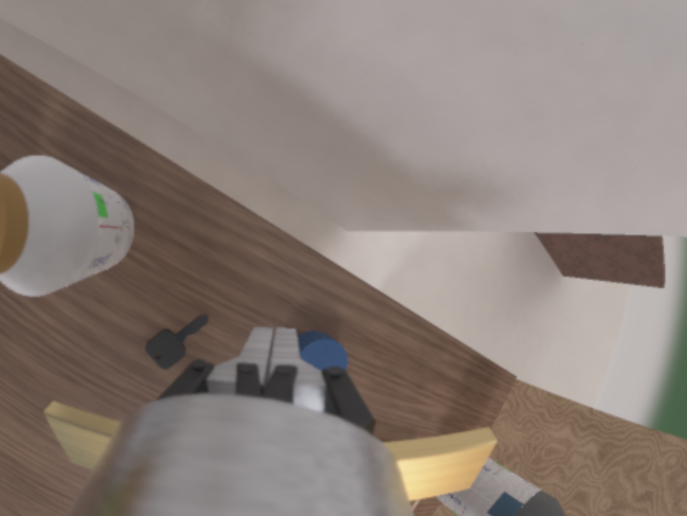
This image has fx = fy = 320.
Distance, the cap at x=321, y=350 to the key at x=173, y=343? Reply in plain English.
97mm
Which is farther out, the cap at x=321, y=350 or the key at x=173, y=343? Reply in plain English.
Farther: the cap
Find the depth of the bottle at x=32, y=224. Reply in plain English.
57mm or so.
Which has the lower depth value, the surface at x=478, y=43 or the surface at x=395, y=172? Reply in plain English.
The surface at x=478, y=43 is nearer the lens.
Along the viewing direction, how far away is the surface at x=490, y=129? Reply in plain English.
Around 318mm.
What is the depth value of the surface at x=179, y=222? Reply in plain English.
176mm, roughly.
